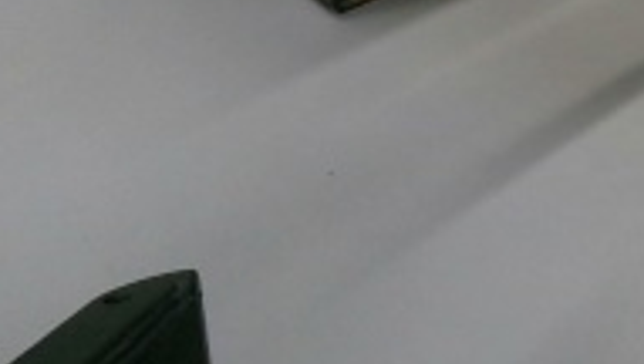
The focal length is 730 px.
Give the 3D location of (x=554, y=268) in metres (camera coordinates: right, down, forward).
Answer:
(0.055, 0.020, 0.168)

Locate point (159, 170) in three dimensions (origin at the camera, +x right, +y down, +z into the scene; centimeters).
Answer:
(-4.0, -0.2, 19.8)

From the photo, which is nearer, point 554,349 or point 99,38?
point 554,349

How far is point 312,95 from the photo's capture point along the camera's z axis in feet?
0.706

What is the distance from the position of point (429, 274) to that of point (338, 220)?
0.027 metres

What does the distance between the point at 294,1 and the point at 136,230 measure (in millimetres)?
99

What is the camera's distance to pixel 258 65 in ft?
0.740

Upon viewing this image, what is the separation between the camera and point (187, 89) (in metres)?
0.220

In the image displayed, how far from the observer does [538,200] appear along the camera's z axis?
0.599 feet

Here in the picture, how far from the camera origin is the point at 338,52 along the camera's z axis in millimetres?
228

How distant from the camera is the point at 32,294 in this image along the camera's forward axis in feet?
0.572

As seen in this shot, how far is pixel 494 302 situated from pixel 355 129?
0.066 meters

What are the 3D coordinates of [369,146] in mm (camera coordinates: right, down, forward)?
(13, -9, 200)

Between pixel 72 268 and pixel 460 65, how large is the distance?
0.393 feet

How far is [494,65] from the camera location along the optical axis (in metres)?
0.221

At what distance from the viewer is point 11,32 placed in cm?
24.1

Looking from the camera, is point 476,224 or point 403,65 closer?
point 476,224

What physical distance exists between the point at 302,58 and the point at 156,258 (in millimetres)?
79

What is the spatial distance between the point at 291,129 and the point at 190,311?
12.3cm

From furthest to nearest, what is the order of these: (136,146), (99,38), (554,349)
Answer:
(99,38), (136,146), (554,349)

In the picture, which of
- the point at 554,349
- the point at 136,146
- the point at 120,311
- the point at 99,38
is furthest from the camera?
the point at 99,38

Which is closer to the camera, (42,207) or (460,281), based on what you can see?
(460,281)

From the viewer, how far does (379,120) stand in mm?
207
